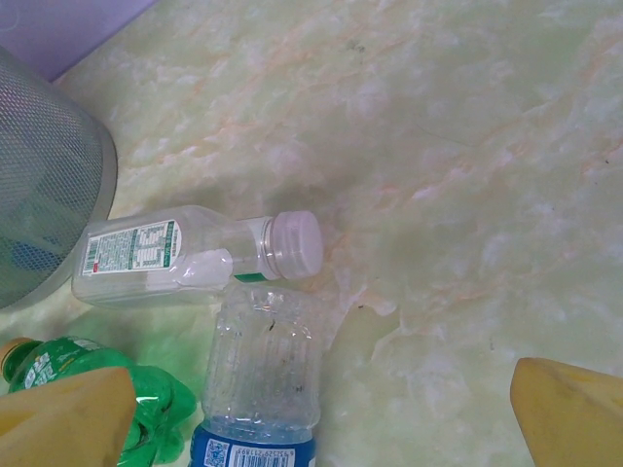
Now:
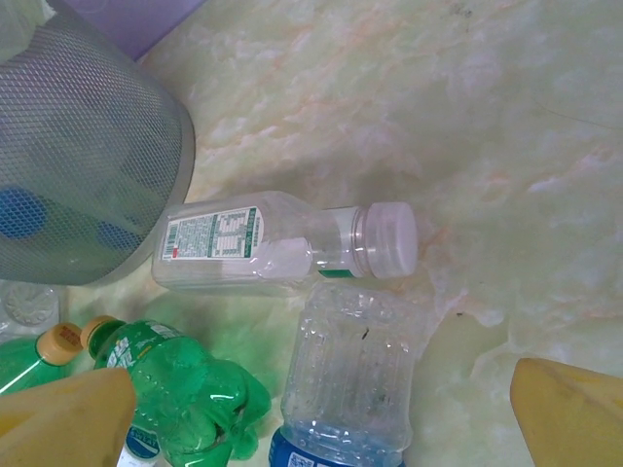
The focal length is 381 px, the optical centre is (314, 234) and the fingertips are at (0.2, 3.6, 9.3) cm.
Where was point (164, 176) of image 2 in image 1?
[85, 195]
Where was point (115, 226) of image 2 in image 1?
[31, 246]
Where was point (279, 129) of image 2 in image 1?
[200, 149]
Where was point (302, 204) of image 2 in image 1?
[218, 216]
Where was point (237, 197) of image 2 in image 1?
[157, 212]
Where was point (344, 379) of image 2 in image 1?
[255, 368]
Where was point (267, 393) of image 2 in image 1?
[192, 396]
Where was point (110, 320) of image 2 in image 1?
[28, 341]
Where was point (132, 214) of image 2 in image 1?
[51, 234]
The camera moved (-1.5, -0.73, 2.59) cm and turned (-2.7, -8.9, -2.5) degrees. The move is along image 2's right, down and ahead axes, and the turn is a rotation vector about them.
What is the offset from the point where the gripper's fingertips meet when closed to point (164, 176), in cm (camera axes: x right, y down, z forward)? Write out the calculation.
Same point in image 1: (85, 195)
Lens distortion: small
Corrected for the turn = (85, 195) rotated by (2.7, 8.9, 2.5) degrees = (160, 172)
Parallax in x = 160 - 164 = -4 px, too small to triangulate
Depth ≈ 31.2 cm
Right of the camera = (x - centre x) * depth / focal length = (164 - 314) * 31.2 / 381 = -12.3 cm
Down from the camera = (y - centre y) * depth / focal length = (176 - 234) * 31.2 / 381 = -4.7 cm
From the fingertips = (right, down, depth) - fingertips = (-12.3, -4.7, 31.2) - (0.2, 3.6, 9.3) = (-12.5, -8.3, 21.9) cm
Between the fingers? no
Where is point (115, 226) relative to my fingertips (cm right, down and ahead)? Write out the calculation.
Same point in image 1: (31, 246)
Lens distortion: small
Corrected for the turn = (31, 246) rotated by (2.7, 8.9, 2.5) degrees = (114, 218)
Parallax in y = 218 - 226 = -8 px, too small to triangulate
Depth ≈ 29.3 cm
Right of the camera ≈ -15.5 cm
Down from the camera ≈ -0.6 cm
From the fingertips = (right, down, depth) - fingertips = (-15.5, -0.6, 29.3) - (0.2, 3.6, 9.3) = (-15.7, -4.2, 20.0) cm
Between the fingers? no
